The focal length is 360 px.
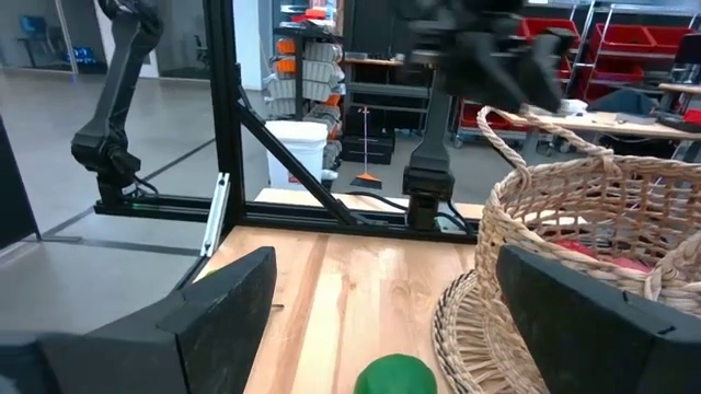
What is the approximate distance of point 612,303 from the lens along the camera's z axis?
0.220 feet

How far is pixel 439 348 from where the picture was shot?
1.399 ft

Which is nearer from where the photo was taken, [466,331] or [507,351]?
[507,351]

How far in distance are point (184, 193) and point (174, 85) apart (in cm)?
350.0

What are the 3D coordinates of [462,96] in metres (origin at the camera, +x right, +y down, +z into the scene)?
(0.104, -0.096, 0.331)

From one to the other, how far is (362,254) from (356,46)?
3.561 m

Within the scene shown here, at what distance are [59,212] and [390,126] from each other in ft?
9.613

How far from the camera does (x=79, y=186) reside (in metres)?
2.665

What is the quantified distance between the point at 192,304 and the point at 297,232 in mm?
606

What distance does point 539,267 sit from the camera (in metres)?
0.086

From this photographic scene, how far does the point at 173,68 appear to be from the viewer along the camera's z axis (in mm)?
5230

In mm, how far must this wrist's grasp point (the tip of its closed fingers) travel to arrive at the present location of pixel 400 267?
489

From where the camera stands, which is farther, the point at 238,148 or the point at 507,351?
the point at 238,148

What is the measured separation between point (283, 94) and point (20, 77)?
5046 millimetres

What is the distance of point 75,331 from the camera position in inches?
56.88

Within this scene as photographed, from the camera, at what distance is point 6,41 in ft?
15.502

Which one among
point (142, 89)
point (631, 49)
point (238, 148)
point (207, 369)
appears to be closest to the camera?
point (207, 369)

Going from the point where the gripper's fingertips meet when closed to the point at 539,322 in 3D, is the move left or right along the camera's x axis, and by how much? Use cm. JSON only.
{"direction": "right", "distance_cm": 3.5}

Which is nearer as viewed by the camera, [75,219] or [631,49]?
[75,219]

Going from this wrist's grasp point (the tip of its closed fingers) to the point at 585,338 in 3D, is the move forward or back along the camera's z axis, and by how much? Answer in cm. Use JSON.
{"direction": "back", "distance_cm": 3.8}

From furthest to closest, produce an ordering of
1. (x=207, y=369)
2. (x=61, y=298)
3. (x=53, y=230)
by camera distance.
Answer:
(x=53, y=230), (x=61, y=298), (x=207, y=369)

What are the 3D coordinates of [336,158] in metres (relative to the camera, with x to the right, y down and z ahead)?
(-0.139, -0.383, 3.336)

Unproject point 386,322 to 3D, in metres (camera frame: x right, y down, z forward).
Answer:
(0.046, 0.164, 0.468)

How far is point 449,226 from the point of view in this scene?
67.9cm

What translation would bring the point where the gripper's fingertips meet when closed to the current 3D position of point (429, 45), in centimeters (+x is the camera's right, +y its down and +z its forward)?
(5.8, -15.2, 19.8)

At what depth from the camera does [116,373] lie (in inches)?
1.78

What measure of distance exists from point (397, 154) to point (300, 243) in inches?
129.85
